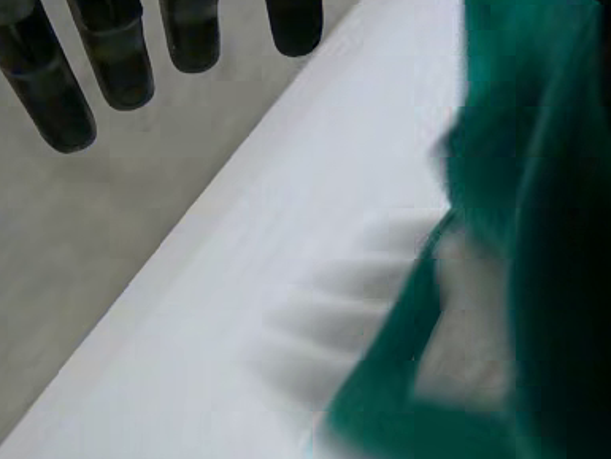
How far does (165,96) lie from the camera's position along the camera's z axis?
641mm

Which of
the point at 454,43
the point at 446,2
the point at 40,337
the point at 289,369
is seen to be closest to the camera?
the point at 289,369

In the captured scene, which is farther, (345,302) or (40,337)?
(40,337)

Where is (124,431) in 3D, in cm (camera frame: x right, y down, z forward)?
(-9.7, 10.9, 32.8)

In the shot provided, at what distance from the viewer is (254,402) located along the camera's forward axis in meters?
0.244

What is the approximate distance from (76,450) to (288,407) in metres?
0.207

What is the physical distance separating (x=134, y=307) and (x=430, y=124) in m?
0.322

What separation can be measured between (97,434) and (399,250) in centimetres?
22.6

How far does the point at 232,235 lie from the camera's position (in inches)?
16.94

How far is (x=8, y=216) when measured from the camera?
57.7 cm

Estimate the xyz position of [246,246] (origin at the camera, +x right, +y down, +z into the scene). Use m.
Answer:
(-0.036, 0.011, 0.388)

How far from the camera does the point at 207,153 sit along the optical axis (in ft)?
2.164

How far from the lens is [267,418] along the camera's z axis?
230 millimetres

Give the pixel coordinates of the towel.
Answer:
(551, 428)

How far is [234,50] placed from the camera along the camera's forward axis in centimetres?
67.4

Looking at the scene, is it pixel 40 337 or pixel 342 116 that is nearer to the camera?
pixel 342 116

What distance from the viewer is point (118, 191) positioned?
2.033 feet

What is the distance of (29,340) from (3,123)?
0.660 ft
